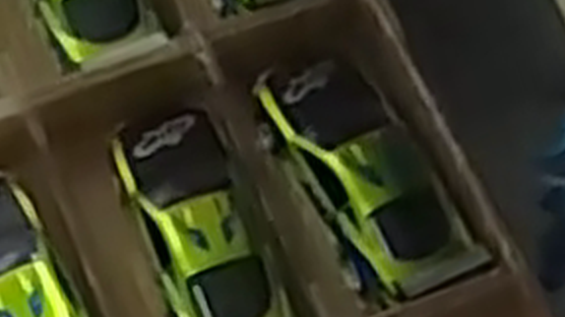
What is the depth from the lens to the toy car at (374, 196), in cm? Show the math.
Opposite edges: (310, 64), (436, 291)
Real span across the view ≈ 11.2 cm
Span in pixels = √((436 - 310)² + (291 - 64)²) = 260 px
Focal length ≈ 1400 px
Distance = focal length · real span / span in pixels = 1400 · 11.2 / 260 = 60.3 cm
